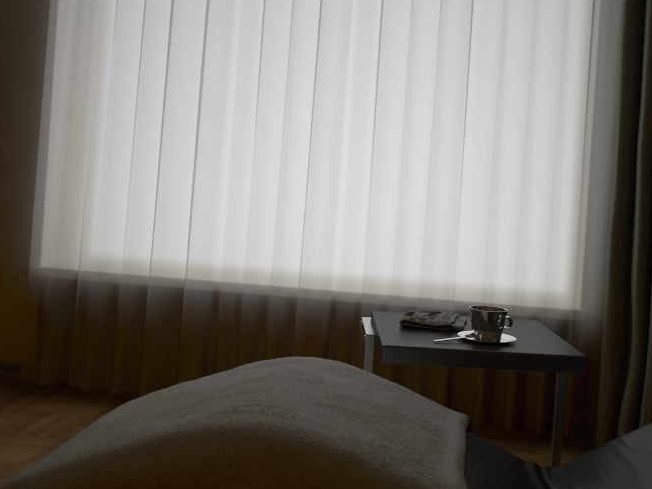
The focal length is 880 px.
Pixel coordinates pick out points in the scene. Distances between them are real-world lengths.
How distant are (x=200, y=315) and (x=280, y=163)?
25.2 inches

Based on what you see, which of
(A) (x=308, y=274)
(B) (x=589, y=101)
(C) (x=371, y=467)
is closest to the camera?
(C) (x=371, y=467)

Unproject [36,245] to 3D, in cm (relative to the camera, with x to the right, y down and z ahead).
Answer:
(-110, 0, 342)

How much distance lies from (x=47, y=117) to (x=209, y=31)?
71 cm

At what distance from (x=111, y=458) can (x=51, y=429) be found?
1.70 m

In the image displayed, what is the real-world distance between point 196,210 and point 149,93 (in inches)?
18.8

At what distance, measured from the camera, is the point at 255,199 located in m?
3.26

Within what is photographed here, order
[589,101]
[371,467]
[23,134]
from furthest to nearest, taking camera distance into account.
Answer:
[23,134] > [589,101] > [371,467]

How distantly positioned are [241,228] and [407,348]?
52.3 inches

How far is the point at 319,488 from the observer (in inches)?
54.9

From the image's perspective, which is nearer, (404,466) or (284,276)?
(404,466)

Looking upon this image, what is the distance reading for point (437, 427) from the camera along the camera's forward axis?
1751 mm

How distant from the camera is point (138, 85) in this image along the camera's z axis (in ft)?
10.8

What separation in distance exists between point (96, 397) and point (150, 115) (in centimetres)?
110

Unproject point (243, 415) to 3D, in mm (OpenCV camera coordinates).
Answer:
(-137, 283, 1497)

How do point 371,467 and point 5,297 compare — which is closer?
point 371,467

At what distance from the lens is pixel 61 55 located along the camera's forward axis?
3.35 metres

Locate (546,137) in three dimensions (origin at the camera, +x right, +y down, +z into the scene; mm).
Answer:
(794, -384, 3113)

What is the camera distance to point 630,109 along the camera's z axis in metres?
2.93

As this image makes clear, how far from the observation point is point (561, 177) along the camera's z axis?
309cm

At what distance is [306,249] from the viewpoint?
3229 mm

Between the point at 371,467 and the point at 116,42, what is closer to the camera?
the point at 371,467

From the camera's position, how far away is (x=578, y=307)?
10.2 ft
